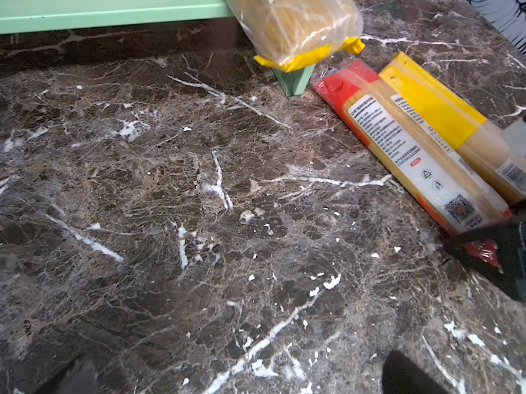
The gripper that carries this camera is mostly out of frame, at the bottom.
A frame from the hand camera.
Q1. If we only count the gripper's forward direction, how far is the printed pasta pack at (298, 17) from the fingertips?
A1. 16.7 cm

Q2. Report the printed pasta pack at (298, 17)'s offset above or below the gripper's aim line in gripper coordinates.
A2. Up 10.3 cm

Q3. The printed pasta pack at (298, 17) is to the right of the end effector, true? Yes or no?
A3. Yes

